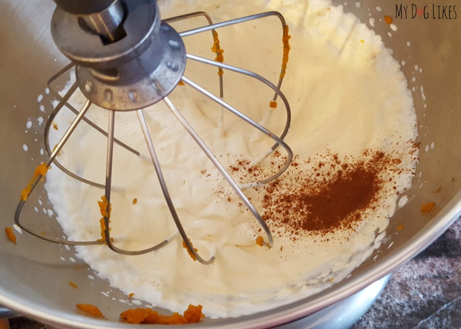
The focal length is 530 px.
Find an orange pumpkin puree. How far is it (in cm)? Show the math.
Position in the image: (163, 319)
Edges: (120, 316), (204, 315)
Size in the image = √((204 − 120)² + (316 − 315)²) = 84 px
True size ≈ 3.9 cm
Depth = focal length × true size / size in the image = 530 × 3.9 / 84 = 24.6 cm
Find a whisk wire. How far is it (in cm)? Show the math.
Position in the image: (221, 169)
Edges: (166, 97), (272, 242)
Size in the image = √((272 − 166)² + (242 − 97)²) = 180 px
True size ≈ 7.9 cm
Depth = focal length × true size / size in the image = 530 × 7.9 / 180 = 23.3 cm
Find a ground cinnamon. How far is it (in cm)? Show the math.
Position in the image: (325, 194)
Edges: (263, 216), (391, 162)
Size in the image = √((391 − 263)² + (216 − 162)²) = 139 px
True size ≈ 7.8 cm
Depth = focal length × true size / size in the image = 530 × 7.8 / 139 = 29.7 cm
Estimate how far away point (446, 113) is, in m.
0.266
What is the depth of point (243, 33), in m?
0.348
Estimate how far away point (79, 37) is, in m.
0.185
